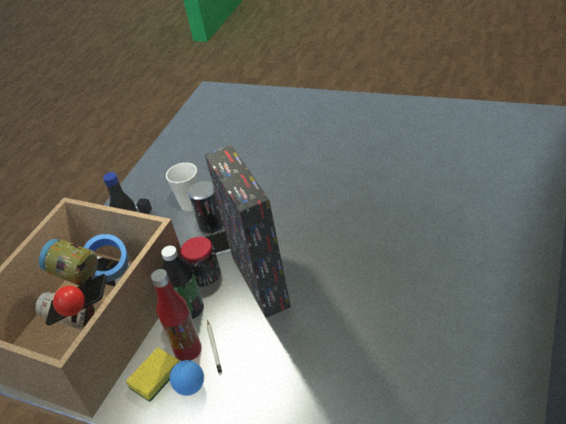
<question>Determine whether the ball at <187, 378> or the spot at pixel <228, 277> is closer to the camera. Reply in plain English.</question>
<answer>Comparing the ball at <187, 378> and the spot at pixel <228, 277>, the smaller distance from the camera belongs to the ball at <187, 378>.</answer>
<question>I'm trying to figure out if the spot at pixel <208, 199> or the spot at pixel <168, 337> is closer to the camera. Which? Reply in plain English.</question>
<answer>Looking at the spot at pixel <208, 199> and the spot at pixel <168, 337>, what sits nearer the lens is the spot at pixel <168, 337>.</answer>
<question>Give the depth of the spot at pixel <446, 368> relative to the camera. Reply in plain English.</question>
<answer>The camera sees the spot at pixel <446, 368> at a depth of 4.0 ft.</answer>
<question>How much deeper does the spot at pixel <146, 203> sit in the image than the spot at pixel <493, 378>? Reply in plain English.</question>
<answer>The range offset of the spot at pixel <146, 203> beyond the spot at pixel <493, 378> is 1.5 ft.</answer>
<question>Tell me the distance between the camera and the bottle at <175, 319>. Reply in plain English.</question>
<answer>Along the camera's viewing axis, the bottle at <175, 319> is 4.0 ft out.</answer>
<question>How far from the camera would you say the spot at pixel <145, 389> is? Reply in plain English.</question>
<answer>The range from the camera to the spot at pixel <145, 389> is 4.1 ft.</answer>
